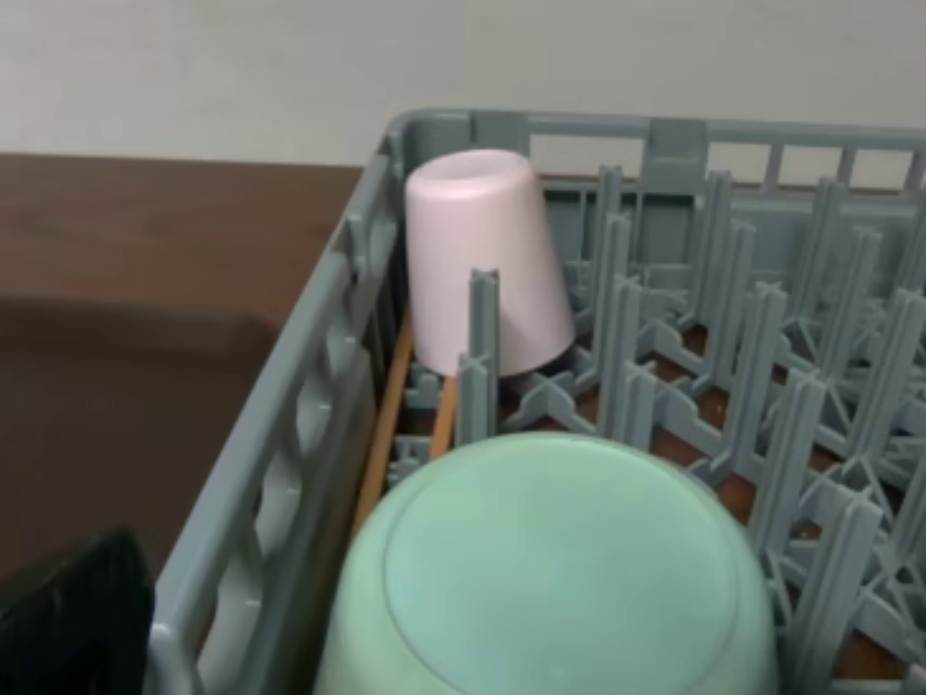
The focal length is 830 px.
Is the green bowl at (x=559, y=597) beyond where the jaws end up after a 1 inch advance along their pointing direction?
Yes.
